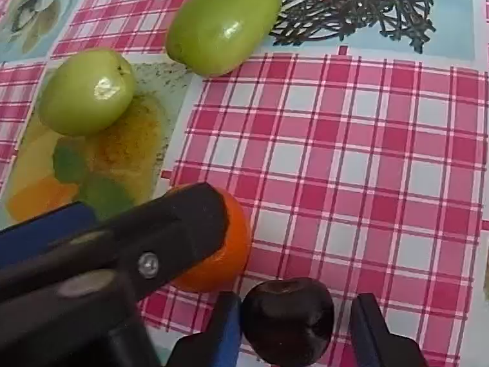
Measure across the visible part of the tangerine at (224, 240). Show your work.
True size ≈ 3.2 cm
Edge pixels: (200, 292), (241, 206)
Apparent size = √((241 - 200)² + (292 - 206)²) = 95 px
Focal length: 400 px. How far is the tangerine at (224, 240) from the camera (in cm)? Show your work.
Depth = focal length · true size / apparent size = 400 · 3.2 / 95 = 13.5 cm
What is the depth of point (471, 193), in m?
0.131
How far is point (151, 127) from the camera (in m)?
0.172
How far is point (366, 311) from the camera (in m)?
0.107
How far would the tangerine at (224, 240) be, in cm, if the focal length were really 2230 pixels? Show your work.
Depth = focal length · true size / apparent size = 2230 · 3.2 / 95 = 75.1 cm
